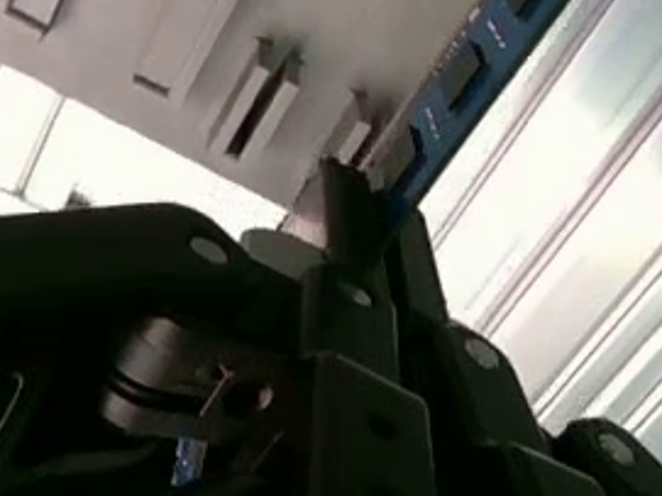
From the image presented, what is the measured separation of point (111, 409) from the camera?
0.351 feet

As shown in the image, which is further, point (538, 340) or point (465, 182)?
point (538, 340)

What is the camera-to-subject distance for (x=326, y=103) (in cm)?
32.5

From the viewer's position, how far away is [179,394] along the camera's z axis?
11.1 centimetres

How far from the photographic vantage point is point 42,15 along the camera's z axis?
300mm

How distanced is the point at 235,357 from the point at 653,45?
253 mm

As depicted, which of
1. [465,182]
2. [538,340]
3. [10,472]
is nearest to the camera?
[10,472]

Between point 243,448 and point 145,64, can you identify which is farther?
point 145,64

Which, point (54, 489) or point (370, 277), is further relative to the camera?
point (370, 277)

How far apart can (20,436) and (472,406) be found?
5.4 cm

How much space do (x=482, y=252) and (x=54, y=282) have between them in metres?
0.275

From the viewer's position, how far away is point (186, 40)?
0.304 m

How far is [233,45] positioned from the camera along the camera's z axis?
314 mm

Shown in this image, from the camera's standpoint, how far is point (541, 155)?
340 mm

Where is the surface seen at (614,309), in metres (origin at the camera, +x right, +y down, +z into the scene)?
(0.107, 0.023, 0.372)

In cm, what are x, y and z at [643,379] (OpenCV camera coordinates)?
(12.4, 5.3, 38.8)

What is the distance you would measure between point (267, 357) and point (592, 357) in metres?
0.292

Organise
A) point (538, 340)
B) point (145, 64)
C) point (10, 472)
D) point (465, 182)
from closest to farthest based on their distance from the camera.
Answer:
point (10, 472)
point (145, 64)
point (465, 182)
point (538, 340)

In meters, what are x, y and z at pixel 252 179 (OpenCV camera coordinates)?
(-0.027, -0.023, 0.338)

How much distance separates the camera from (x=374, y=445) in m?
0.093

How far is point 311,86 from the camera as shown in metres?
0.322

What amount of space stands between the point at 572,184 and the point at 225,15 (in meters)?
0.135

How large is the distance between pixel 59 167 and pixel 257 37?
0.285 feet
